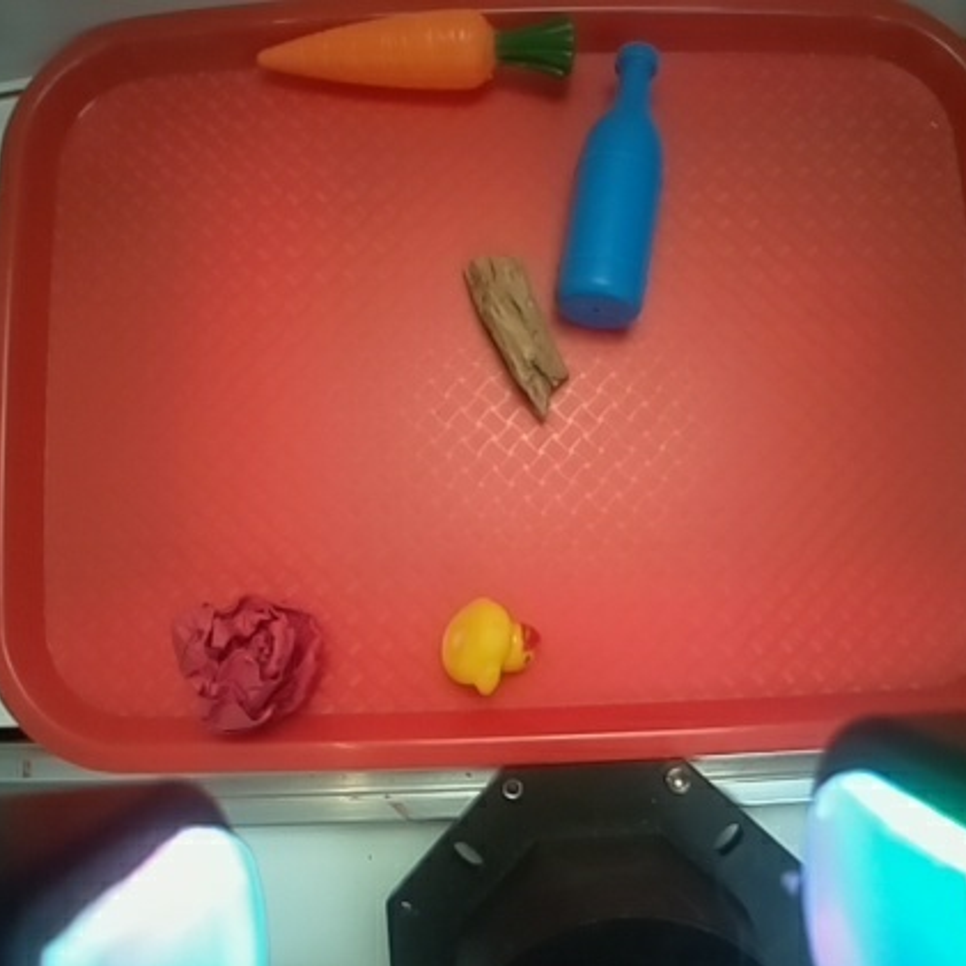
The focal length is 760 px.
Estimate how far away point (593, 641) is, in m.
0.27
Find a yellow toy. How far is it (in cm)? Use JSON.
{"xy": [485, 645], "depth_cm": 25.1}
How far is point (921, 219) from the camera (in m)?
0.28
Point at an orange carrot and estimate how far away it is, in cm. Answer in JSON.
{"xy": [398, 49], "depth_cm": 26.3}
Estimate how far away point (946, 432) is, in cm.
27.4
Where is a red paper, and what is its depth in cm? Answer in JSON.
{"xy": [248, 664], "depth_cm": 23.6}
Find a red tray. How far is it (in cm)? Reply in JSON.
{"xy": [808, 460], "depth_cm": 27.3}
